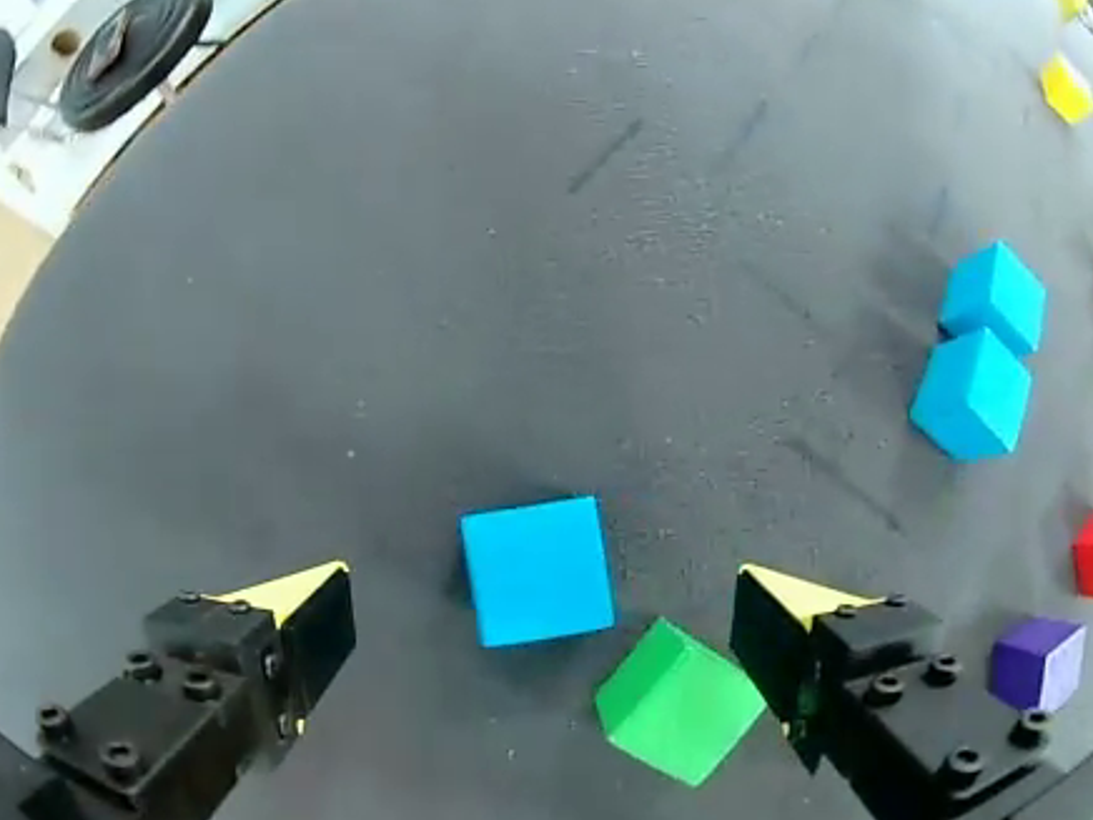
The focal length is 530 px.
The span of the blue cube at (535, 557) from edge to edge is 0.030 m.
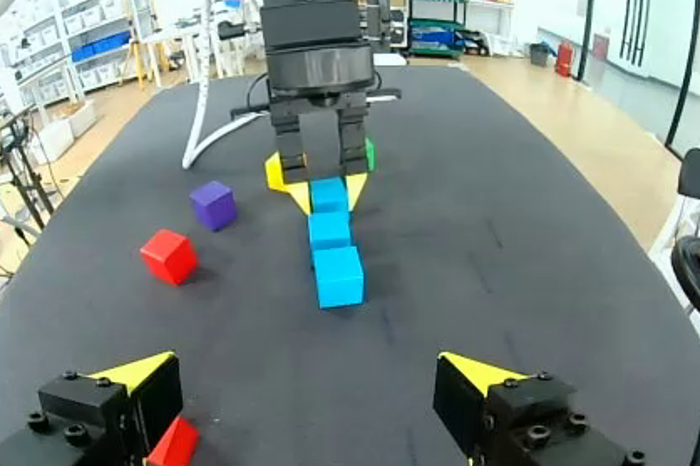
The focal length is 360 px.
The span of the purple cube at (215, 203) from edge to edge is 0.038 m.
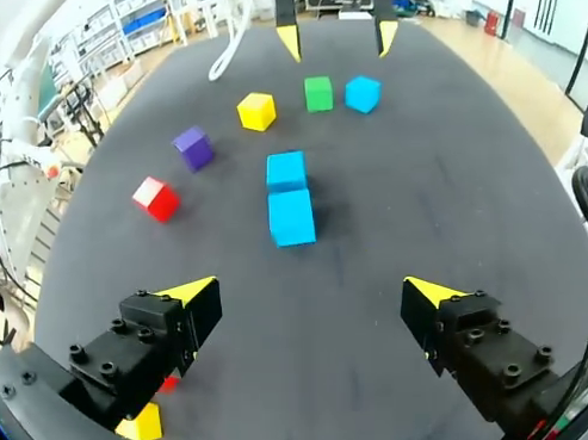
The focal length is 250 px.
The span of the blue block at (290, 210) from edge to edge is 0.029 m.
